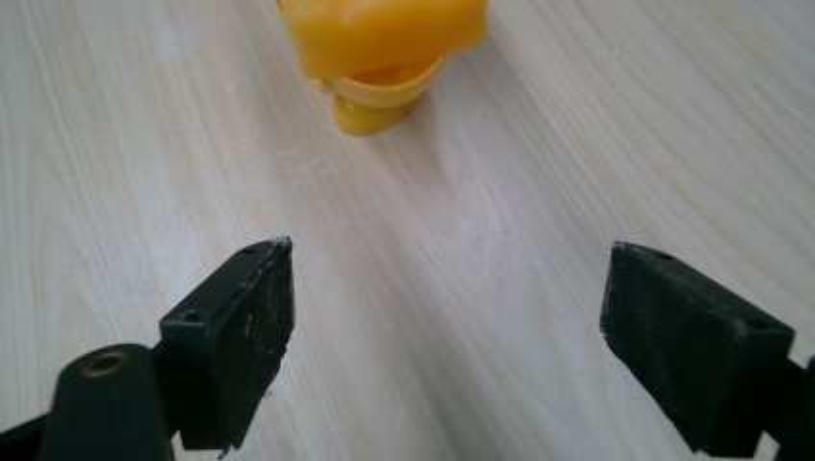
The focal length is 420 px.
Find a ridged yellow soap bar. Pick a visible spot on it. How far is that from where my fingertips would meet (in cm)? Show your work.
Where the fingertips would meet: pixel (439, 254), depth ≈ 11.2 cm
Ridged yellow soap bar: pixel (358, 35), depth ≈ 13.9 cm
Forward = object depth − fingertip depth = 13.9 − 11.2 = 2.7 cm
Right of the fingertips ≈ -2.5 cm
Down from the fingertips ≈ -7.2 cm
Straight-line distance = √(forward² + right² + down²) = √(2.7² + (-2.5)² + (-7.2)²) = 8.1 cm
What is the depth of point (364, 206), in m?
0.20
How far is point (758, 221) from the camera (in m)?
0.20
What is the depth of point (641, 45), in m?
0.23
